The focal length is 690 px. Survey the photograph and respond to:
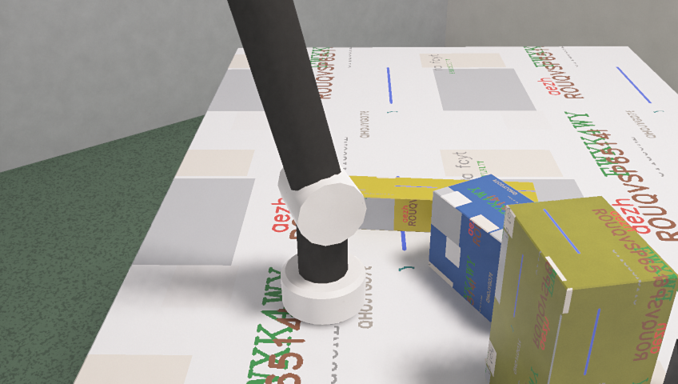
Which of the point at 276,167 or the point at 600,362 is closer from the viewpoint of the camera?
the point at 600,362

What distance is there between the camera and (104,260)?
2225mm

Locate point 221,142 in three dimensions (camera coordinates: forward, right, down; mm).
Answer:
(895, -153, -65)

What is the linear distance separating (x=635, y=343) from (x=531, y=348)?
61mm

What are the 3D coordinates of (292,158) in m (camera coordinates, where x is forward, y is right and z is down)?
(0.516, -0.035, -0.025)

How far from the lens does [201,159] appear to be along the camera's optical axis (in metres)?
0.852

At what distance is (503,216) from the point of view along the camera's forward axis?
0.573 metres

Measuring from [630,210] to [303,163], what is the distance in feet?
1.329

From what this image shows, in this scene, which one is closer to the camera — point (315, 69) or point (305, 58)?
point (305, 58)

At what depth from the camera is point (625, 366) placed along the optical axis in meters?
0.412

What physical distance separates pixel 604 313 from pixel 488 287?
0.187m

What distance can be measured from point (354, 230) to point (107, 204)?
2161 millimetres

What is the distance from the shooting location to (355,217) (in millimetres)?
542

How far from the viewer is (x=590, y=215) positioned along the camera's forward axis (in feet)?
1.440

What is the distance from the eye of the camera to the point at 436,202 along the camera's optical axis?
0.611m

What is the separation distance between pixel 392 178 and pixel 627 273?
0.358 meters

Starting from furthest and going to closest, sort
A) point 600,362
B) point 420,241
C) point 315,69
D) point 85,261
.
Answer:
1. point 85,261
2. point 315,69
3. point 420,241
4. point 600,362

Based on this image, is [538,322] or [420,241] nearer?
[538,322]

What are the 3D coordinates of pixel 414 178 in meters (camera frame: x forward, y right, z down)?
(0.721, 0.079, -0.014)

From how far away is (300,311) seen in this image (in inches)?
22.76

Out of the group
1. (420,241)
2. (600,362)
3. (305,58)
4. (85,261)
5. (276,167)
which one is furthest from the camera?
(85,261)

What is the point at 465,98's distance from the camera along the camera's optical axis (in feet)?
3.309

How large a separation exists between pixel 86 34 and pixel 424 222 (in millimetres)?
2418
